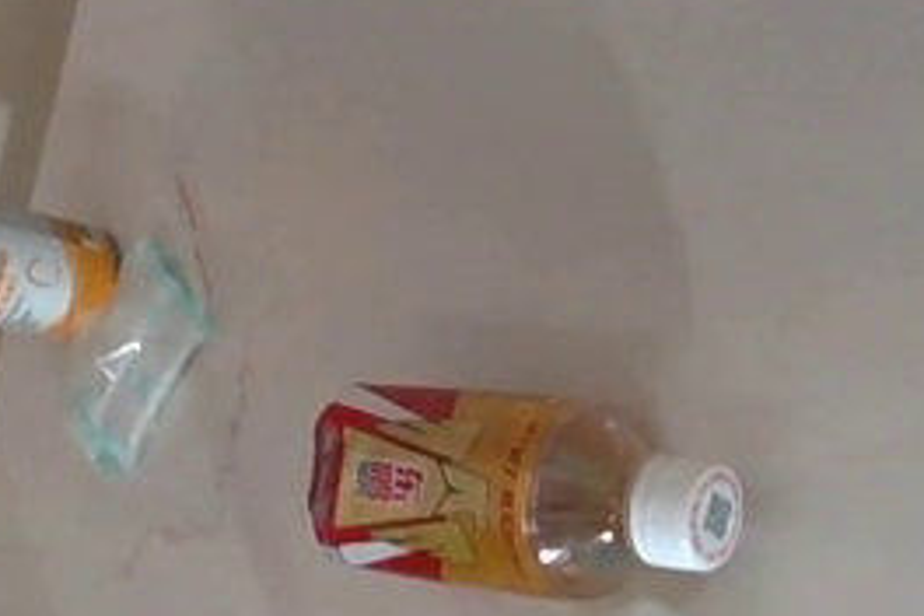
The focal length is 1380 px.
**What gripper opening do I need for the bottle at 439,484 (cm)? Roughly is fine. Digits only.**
5

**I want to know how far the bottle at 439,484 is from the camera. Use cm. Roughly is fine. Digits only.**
39

